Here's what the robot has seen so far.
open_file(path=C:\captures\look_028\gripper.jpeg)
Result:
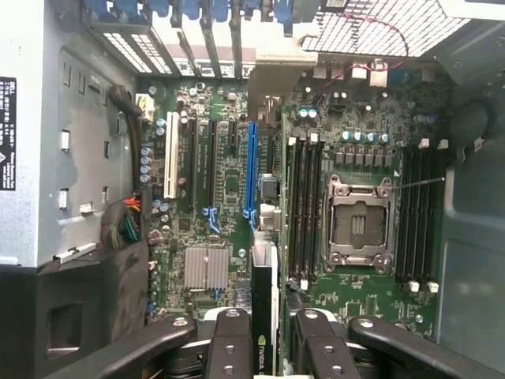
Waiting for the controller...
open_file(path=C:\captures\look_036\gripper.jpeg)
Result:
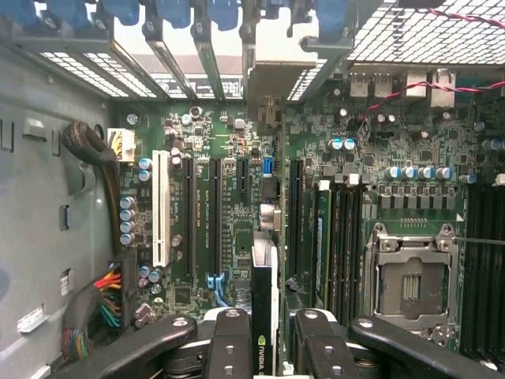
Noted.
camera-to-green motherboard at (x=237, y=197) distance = 242 millimetres.
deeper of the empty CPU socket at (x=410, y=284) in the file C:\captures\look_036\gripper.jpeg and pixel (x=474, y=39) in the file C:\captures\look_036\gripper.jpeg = The empty CPU socket at (x=410, y=284) in the file C:\captures\look_036\gripper.jpeg.
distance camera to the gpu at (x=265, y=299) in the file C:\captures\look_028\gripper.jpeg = 125 millimetres.
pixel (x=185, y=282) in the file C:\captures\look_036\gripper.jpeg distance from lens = 244 millimetres.
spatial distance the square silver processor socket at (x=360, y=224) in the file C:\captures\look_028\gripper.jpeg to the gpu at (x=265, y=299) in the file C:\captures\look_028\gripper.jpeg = 230 millimetres.
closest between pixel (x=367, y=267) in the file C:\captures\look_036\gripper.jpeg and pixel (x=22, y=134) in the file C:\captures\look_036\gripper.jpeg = Pixel (x=22, y=134) in the file C:\captures\look_036\gripper.jpeg.
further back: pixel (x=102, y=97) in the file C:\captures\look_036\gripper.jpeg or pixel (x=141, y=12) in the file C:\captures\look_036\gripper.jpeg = Pixel (x=102, y=97) in the file C:\captures\look_036\gripper.jpeg.
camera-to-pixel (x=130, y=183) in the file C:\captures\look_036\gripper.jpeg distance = 238 millimetres.
